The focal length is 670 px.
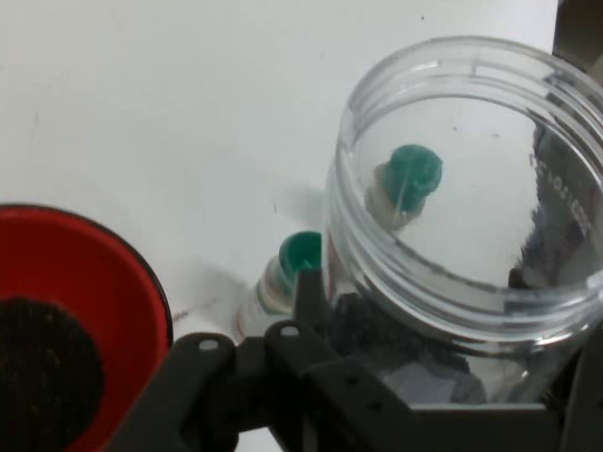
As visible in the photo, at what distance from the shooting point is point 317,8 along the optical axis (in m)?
0.624

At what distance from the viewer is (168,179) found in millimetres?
484

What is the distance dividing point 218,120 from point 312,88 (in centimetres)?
9.5

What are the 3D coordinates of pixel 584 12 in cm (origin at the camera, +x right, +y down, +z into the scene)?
(59.3, -44.7, 141.2)

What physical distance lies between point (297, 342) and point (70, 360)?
0.288 m

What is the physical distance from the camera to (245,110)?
0.537 meters

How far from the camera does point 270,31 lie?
59.0cm

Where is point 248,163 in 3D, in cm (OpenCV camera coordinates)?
(-4.0, -4.8, 51.3)

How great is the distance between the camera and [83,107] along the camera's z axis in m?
0.491

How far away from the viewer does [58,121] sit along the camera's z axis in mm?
479

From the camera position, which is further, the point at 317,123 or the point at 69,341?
the point at 317,123

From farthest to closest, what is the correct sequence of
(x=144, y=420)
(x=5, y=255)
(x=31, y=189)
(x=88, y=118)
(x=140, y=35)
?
(x=140, y=35) → (x=88, y=118) → (x=31, y=189) → (x=5, y=255) → (x=144, y=420)

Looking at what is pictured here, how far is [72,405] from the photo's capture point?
37.4 cm

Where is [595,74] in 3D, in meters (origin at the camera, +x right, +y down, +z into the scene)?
(0.548, -0.284, 1.256)

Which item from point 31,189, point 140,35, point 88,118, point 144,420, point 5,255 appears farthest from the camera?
point 140,35

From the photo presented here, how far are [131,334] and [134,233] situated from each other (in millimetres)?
91

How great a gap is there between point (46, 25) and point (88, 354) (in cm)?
26.6

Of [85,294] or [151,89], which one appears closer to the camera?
[85,294]

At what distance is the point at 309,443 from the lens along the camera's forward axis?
125 millimetres

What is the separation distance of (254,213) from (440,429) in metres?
0.387

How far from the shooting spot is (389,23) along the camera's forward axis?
2.121 ft

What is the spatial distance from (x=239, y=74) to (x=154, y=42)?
7.1 centimetres

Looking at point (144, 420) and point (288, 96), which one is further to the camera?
point (288, 96)
